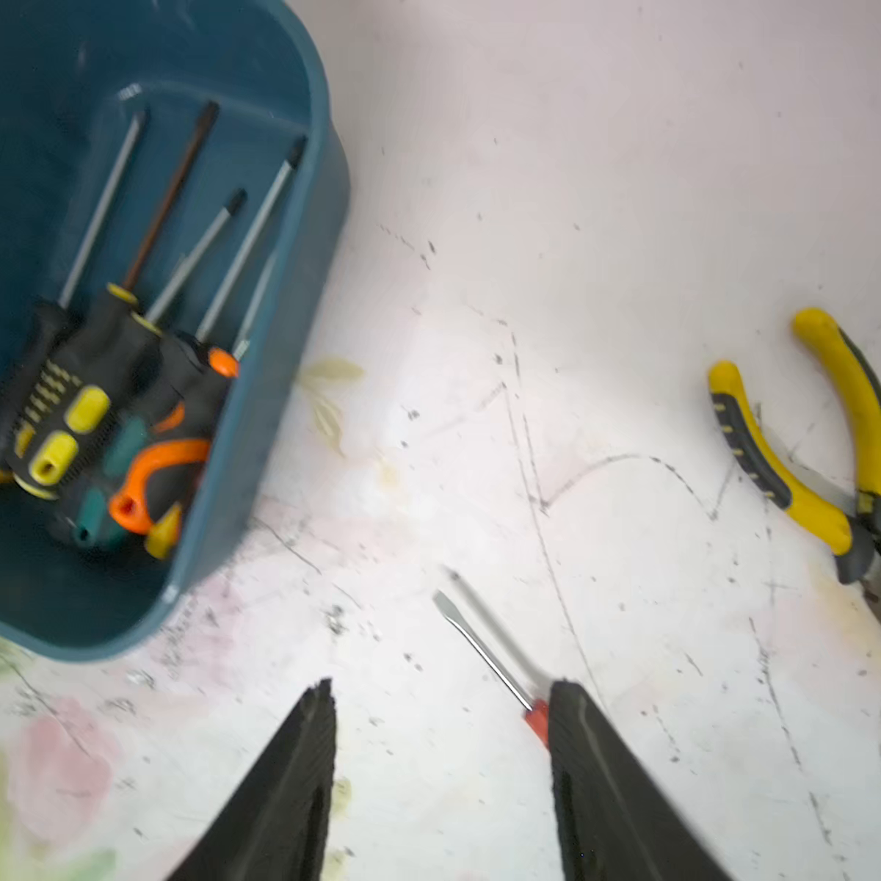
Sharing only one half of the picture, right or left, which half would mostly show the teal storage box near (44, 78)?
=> left
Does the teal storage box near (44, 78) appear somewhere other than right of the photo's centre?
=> yes
